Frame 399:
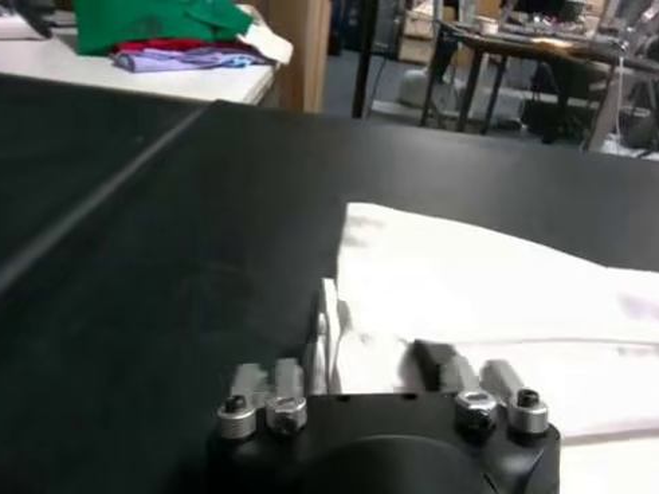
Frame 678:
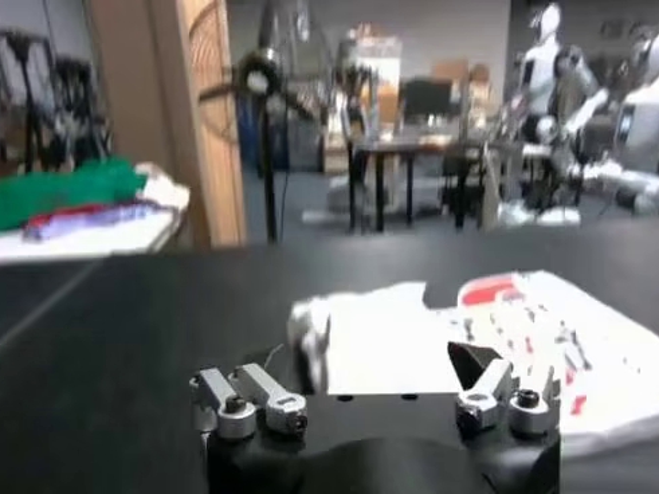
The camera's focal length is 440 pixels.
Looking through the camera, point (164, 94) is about 1436 mm away.
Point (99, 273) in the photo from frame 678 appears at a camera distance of 622 mm.
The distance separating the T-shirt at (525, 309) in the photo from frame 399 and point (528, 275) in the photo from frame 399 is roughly 36 mm.
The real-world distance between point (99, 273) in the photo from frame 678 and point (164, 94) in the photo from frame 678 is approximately 990 mm.
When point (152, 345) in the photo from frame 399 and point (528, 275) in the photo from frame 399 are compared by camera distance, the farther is point (528, 275) in the photo from frame 399.
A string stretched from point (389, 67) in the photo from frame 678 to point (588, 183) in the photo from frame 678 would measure 5557 mm.
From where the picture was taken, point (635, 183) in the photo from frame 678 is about 1585 mm away.
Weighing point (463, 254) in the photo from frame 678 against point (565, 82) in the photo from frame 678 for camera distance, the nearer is point (463, 254) in the photo from frame 678.
